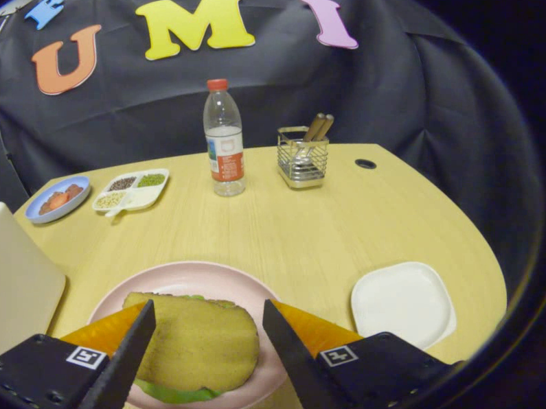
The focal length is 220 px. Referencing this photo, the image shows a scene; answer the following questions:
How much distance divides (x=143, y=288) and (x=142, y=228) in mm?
144

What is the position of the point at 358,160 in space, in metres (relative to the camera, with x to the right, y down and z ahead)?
(0.231, -0.129, 0.539)

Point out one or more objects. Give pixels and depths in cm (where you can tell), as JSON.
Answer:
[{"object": "white tray", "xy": [401, 303]}, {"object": "pink plate", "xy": [182, 279], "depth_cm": 21.7}, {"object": "water bottle", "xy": [224, 138]}]

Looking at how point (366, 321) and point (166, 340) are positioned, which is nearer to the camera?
point (166, 340)

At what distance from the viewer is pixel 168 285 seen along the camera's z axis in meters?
0.21

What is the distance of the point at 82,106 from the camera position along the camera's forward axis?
45.8 cm

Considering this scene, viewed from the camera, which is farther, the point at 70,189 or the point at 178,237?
the point at 70,189

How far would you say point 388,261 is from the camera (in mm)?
266

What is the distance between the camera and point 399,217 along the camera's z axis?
1.140 feet

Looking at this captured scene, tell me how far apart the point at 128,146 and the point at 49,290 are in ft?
2.03

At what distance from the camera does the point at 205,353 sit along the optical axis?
0.388 feet

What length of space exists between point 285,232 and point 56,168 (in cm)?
86.9

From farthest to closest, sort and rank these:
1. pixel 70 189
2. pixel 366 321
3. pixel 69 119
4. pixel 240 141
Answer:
pixel 69 119, pixel 70 189, pixel 240 141, pixel 366 321

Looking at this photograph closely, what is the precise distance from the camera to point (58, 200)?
0.33 metres

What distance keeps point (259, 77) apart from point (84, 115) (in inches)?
24.07

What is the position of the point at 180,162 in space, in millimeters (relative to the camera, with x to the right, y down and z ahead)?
(-230, -125, 522)

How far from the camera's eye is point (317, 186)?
425mm

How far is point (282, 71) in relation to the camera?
23.53 inches
